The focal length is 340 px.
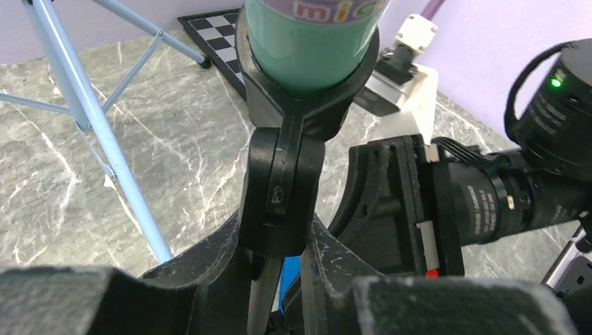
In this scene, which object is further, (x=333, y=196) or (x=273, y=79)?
(x=333, y=196)

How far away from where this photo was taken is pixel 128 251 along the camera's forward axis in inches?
13.98

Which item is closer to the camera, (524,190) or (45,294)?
(45,294)

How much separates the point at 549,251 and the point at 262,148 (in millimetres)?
529

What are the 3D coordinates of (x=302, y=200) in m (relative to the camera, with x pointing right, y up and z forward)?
(0.002, -0.010, 0.096)

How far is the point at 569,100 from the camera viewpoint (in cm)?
16.9

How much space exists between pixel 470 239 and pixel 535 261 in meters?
0.336

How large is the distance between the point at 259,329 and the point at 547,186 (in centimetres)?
19.1

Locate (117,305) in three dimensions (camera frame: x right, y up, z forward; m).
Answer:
(-0.020, -0.016, 0.037)

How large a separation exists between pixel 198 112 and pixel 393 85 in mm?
367

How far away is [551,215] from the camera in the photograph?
208 millimetres

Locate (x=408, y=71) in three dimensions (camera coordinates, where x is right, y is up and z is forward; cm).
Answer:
(6.9, 5.9, 20.6)

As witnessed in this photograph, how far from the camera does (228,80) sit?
1.797 ft

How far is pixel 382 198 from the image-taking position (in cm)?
19.6

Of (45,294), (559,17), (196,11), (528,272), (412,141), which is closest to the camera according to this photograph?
(45,294)

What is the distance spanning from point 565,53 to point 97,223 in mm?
428

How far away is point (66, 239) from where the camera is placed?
13.78 inches

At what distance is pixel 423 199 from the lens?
0.633 feet

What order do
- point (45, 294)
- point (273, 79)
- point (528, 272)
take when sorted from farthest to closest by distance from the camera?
point (528, 272) → point (273, 79) → point (45, 294)

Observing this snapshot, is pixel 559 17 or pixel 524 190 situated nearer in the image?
pixel 524 190

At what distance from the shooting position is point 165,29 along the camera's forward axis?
631mm

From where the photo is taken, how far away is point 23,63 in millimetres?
508

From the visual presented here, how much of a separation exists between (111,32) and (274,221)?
0.617m
